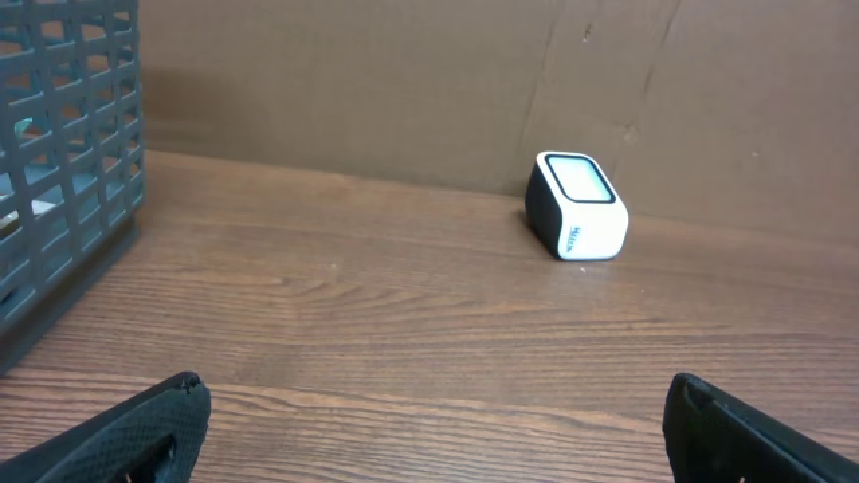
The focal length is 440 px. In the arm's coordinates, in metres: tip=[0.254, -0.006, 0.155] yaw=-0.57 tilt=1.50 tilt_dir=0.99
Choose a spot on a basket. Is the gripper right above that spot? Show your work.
Basket: at (70, 58)
Going straight down, the gripper lands: below the image
Offset right in the image ≈ -0.224 m
Offset up in the image ≈ 0.218 m
Image right, in the arm's axes = (cos(yaw), sin(yaw)) = (cos(-0.57), sin(-0.57)) = (0.842, -0.540)
Image up, in the arm's axes = (-sin(yaw), cos(yaw)) = (0.540, 0.842)
Move = offset right * image right + offset up * image up = -0.224 * (0.842, -0.540) + 0.218 * (0.540, 0.842) = (-0.071, 0.305) m
Goal = tip + move = (0.254, -0.006) + (-0.071, 0.305) = (0.183, 0.299) m
Distance to move = sqrt((-0.071)^2 + 0.305^2) = 0.313 m
Lined up (within 0.02 m)? 0.313 >= 0.02, so no
